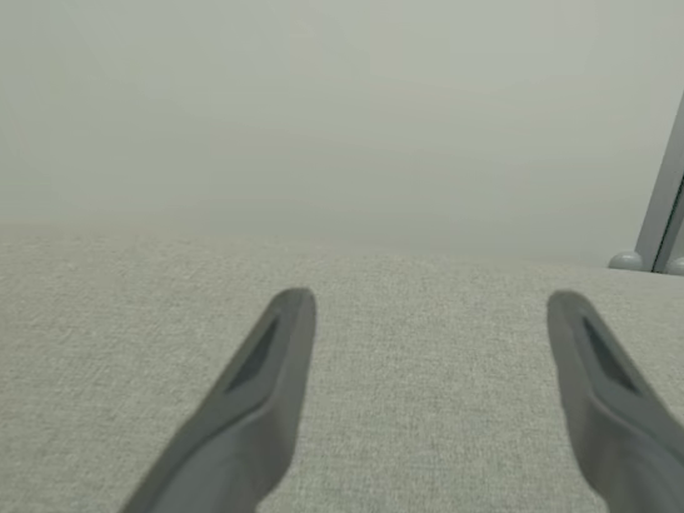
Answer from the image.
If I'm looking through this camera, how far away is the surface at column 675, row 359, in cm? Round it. It's about 30 cm away.
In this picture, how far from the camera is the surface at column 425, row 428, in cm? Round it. Roughly 26 cm.
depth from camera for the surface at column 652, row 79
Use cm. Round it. Maybe 59 cm.
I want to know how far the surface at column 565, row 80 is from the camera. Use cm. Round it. It's 61 cm away.
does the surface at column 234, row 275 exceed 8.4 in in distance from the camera Yes
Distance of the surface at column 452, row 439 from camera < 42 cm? Yes
